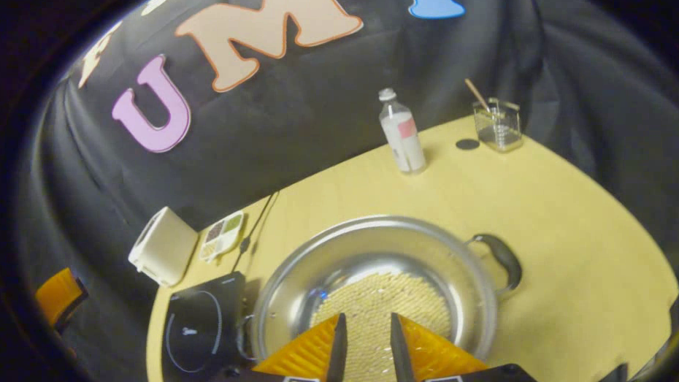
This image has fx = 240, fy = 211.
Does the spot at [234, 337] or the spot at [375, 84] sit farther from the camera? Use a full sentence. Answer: For the spot at [234, 337] versus the spot at [375, 84], the deeper object is the spot at [375, 84].
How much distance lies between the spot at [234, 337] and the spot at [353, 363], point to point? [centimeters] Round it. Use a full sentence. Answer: Going straight from the spot at [234, 337] to the spot at [353, 363] covers 18 centimetres.
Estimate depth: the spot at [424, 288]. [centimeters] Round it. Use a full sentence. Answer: From the viewpoint of this photo, the spot at [424, 288] is 25 centimetres away.
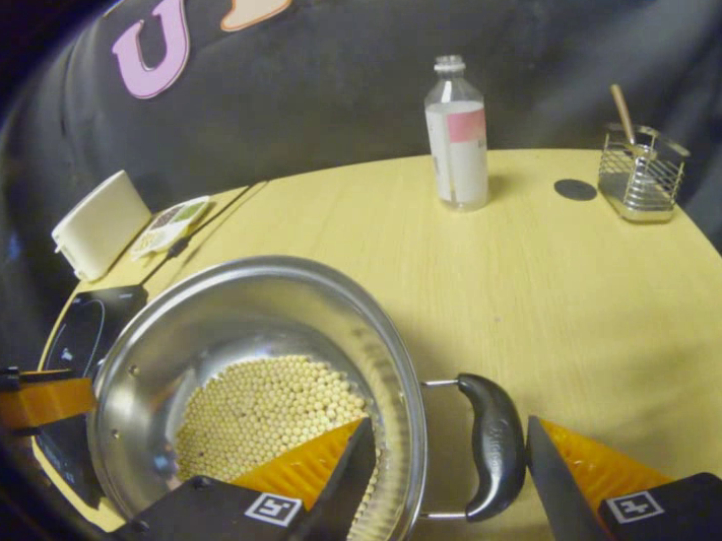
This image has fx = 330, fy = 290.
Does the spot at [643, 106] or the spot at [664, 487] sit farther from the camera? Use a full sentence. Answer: For the spot at [643, 106] versus the spot at [664, 487], the deeper object is the spot at [643, 106].
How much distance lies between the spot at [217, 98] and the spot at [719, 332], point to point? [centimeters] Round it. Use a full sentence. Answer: Going straight from the spot at [217, 98] to the spot at [719, 332] covers 75 centimetres.
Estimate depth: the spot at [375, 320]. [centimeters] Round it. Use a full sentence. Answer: From the viewpoint of this photo, the spot at [375, 320] is 16 centimetres away.
